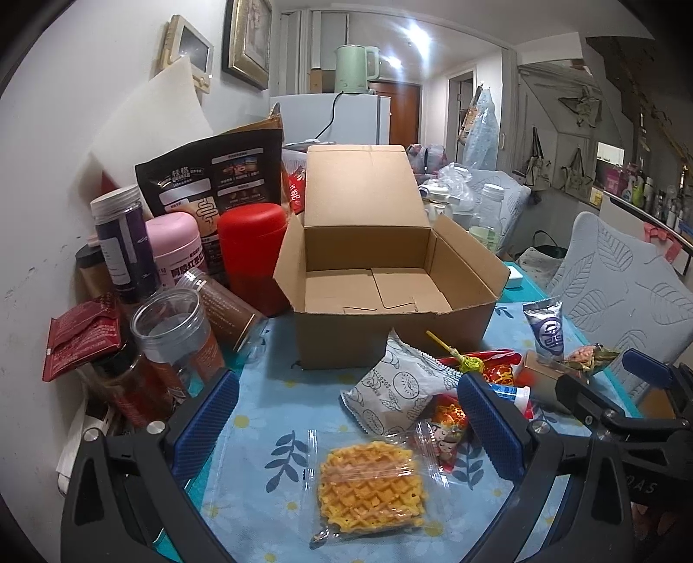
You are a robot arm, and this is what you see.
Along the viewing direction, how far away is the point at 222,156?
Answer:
approximately 0.358 meters
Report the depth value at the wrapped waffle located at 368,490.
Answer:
approximately 0.176 meters
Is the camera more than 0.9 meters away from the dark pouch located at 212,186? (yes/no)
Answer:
no
